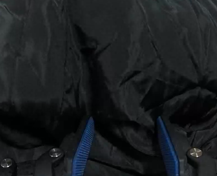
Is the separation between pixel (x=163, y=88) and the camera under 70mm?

Nope.

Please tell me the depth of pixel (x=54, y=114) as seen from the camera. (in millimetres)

Pixel (x=54, y=114) sits about 89mm away.

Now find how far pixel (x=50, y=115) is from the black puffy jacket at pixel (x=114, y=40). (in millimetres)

roughly 58mm

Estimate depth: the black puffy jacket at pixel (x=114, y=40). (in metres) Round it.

0.10m from the camera.

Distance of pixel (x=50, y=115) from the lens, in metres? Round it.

The camera is 0.09m from pixel (x=50, y=115).

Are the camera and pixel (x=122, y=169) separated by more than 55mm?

Yep.

